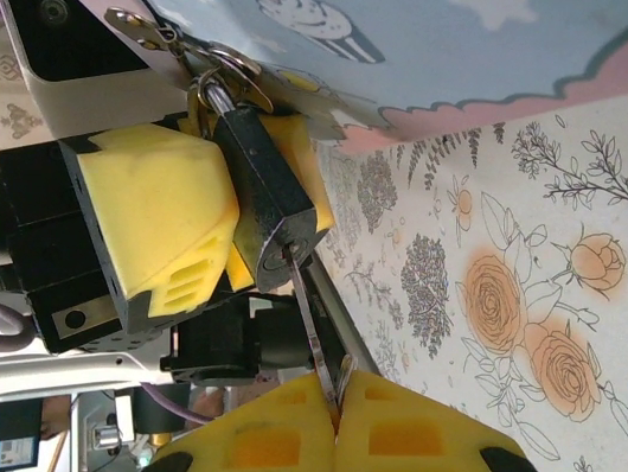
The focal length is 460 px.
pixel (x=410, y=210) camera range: 10 inches
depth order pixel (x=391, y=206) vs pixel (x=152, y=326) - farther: Pixel (x=391, y=206)
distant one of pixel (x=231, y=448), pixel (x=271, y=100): Pixel (x=271, y=100)
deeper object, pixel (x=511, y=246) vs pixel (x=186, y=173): Pixel (x=511, y=246)
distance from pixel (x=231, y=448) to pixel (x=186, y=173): 2 inches
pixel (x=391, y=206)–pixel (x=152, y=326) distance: 7 inches
